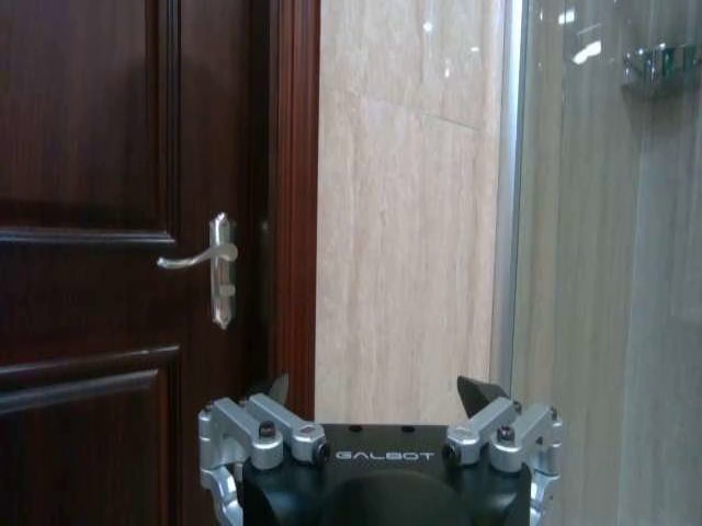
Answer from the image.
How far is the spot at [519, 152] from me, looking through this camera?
82.4 centimeters
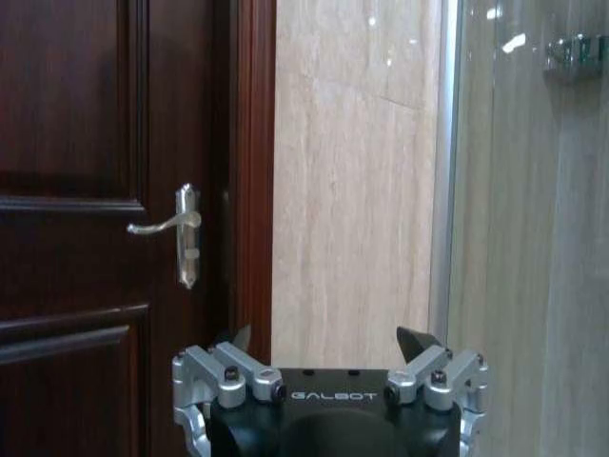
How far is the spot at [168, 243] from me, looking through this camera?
55.7 centimeters
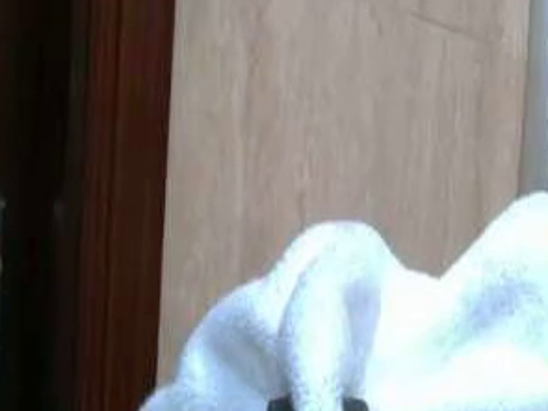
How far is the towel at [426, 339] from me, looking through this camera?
21.4 centimeters
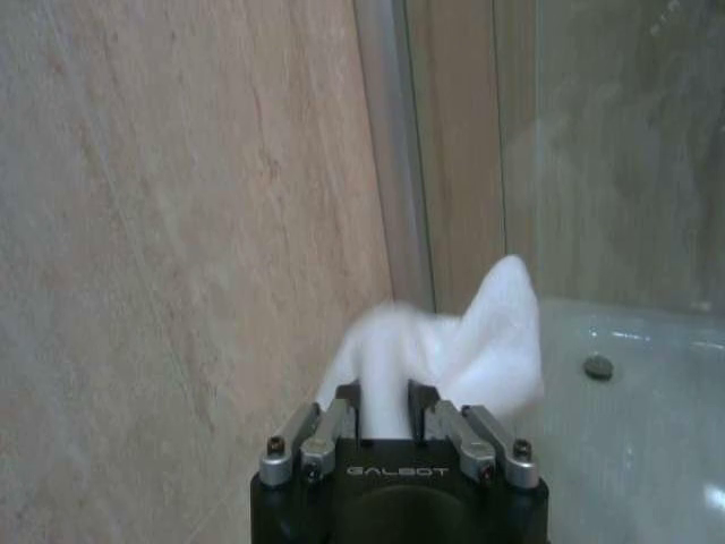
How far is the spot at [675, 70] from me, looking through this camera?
86.2 centimeters
